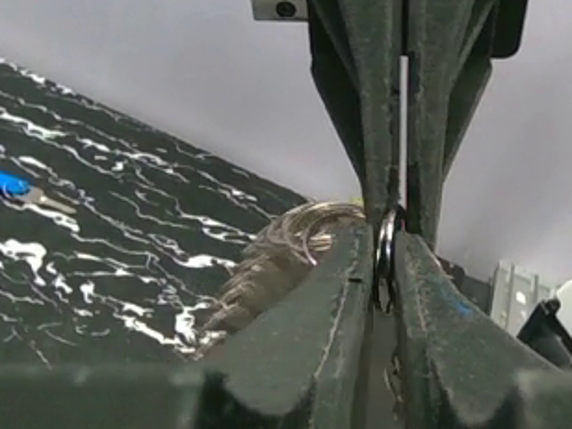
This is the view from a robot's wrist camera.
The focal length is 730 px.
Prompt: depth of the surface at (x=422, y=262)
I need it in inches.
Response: 5.2 in

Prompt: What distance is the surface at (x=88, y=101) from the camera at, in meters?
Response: 0.840 m

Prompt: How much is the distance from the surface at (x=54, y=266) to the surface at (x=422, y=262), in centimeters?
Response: 51.7 cm

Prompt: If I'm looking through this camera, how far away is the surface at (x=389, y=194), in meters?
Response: 0.151 m

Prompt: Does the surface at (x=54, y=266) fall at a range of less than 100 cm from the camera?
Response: Yes

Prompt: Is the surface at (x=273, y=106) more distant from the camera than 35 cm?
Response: Yes

